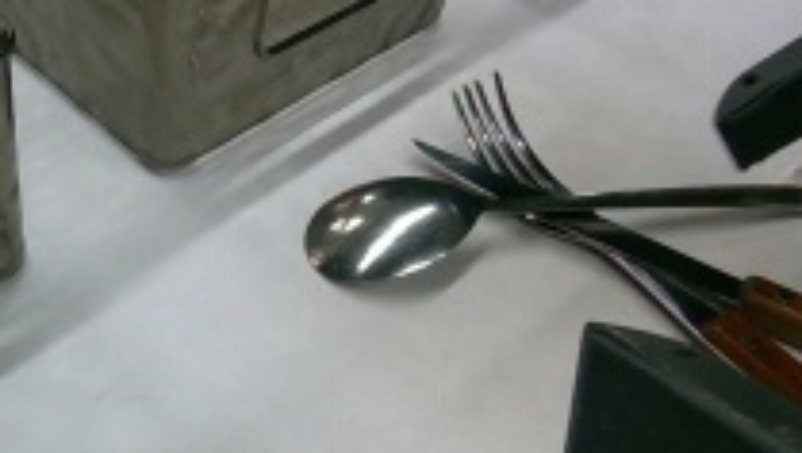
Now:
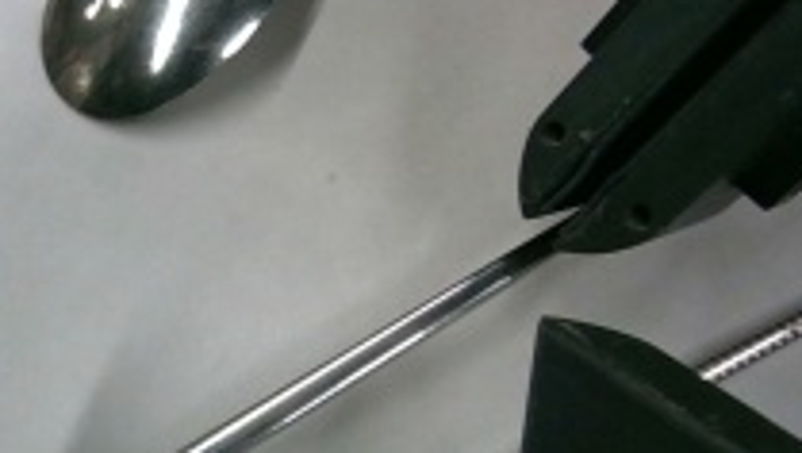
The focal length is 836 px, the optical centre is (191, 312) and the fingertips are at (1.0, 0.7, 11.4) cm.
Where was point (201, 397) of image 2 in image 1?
[332, 433]
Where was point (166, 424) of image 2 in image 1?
[302, 441]
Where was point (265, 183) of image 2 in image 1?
[406, 344]
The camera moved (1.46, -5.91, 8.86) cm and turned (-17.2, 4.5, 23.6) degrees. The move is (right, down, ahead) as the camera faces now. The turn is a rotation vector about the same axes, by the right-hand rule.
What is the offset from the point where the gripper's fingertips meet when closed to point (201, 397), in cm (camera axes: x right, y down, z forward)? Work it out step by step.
Match in image 1: (332, 433)
Lens distortion: small
Corrected for the turn = (332, 433) rotated by (17.2, -4.5, -23.6) degrees = (253, 134)
Shift in y = 134 - 397 = -263 px
Pixels from centre = 134 - 312 = -178 px
Depth = (focal length · move down - pixels from centre · move ahead) / shift = (836 · (-5.91) - (-178) · 8.86) / (-263) = (-4940.76 - (-1577.08)) / (-263) = -3363.68 / (-263) = 12.8 cm
Right of the camera = (x - centre x) · depth / focal length = (201 - 191) · 12.8 / 836 = 0.2 cm
Down from the camera = (y - centre y) · depth / focal length = (397 - 312) · 12.8 / 836 = 1.3 cm
Offset = (right, down, depth) - fingertips = (0.2, 1.3, 12.8) - (1.0, 0.7, 11.4) = (-0.8, 0.6, 1.4) cm
Between the fingers? maybe
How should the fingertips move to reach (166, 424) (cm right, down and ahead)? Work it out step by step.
Match in image 1: (302, 441)
Lens distortion: small
Corrected for the turn = (302, 441) rotated by (17.2, -4.5, -23.6) degrees = (228, 153)
Shift in y = 153 - 424 = -271 px
Pixels from centre = 153 - 312 = -159 px
Depth = (focal length · move down - pixels from centre · move ahead) / shift = (836 · (-5.91) - (-159) · 8.86) / (-271) = (-4940.76 - (-1408.74)) / (-271) = -3532.02 / (-271) = 13.0 cm
Right of the camera = (x - centre x) · depth / focal length = (166 - 191) · 13.0 / 836 = -0.4 cm
Down from the camera = (y - centre y) · depth / focal length = (424 - 312) · 13.0 / 836 = 1.7 cm
Offset = (right, down, depth) - fingertips = (-0.4, 1.7, 13.0) - (1.0, 0.7, 11.4) = (-1.4, 1.0, 1.6) cm
Between the fingers? maybe
